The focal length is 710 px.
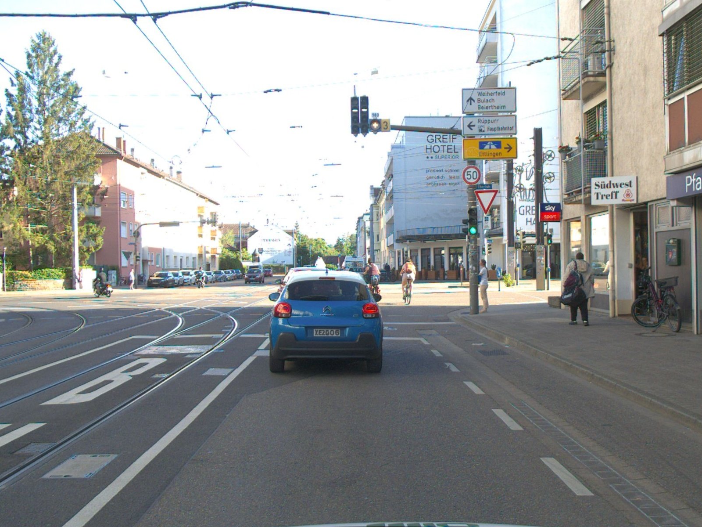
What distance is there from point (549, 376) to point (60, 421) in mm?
6303

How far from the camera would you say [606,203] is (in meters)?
16.2

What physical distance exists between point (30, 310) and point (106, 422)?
23.5 meters

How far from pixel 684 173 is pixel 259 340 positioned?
352 inches

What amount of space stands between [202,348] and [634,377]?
26.5 ft

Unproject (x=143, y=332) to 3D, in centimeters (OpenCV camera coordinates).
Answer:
(-501, 159, 1742)

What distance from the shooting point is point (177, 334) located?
55.2 feet

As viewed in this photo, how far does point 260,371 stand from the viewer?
10.7 meters

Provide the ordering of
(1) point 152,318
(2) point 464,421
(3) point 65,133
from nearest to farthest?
(2) point 464,421
(1) point 152,318
(3) point 65,133

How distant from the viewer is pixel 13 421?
7.43m

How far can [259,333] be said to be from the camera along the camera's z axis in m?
16.6

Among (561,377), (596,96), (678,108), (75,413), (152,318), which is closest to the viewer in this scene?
(75,413)

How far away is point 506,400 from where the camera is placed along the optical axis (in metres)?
8.33

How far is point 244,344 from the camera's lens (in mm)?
14400

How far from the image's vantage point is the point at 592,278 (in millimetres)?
15789

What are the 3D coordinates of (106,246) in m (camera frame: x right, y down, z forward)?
(-23.44, -1.60, 69.19)

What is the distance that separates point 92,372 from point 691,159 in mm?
10536

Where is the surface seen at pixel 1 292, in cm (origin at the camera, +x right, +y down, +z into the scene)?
(-2741, 216, 5711)

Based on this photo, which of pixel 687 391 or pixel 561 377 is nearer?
pixel 687 391

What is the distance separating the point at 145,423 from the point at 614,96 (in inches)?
562

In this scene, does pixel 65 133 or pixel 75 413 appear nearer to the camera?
pixel 75 413

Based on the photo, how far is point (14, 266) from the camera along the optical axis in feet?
197

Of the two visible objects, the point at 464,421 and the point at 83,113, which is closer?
the point at 464,421
